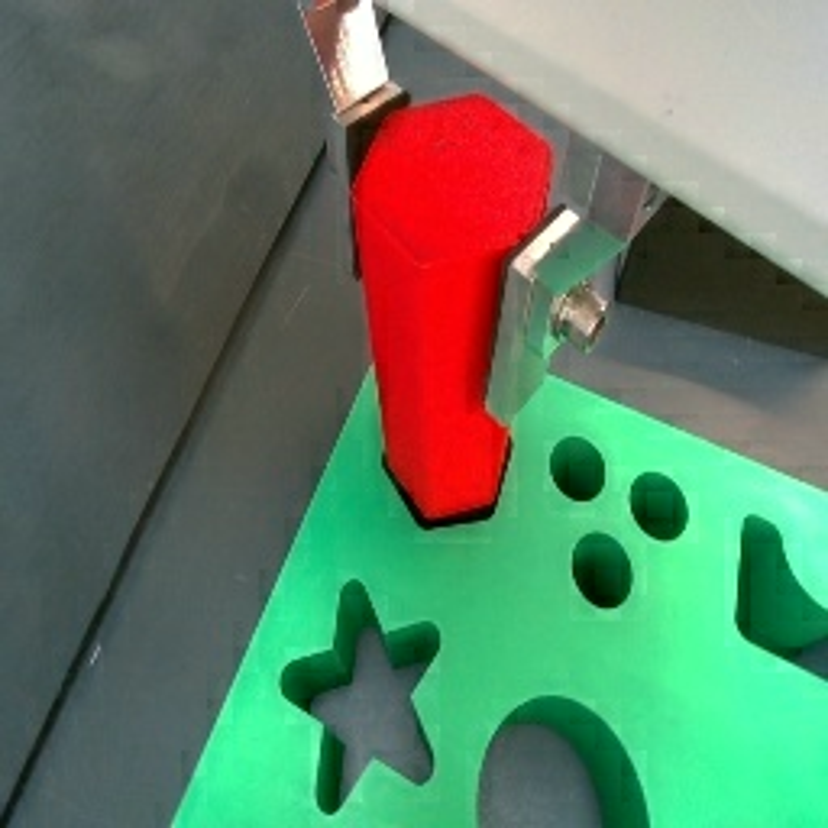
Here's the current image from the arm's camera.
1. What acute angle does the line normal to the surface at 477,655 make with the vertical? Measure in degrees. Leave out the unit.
0
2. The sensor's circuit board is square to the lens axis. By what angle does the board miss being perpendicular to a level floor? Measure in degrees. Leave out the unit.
58
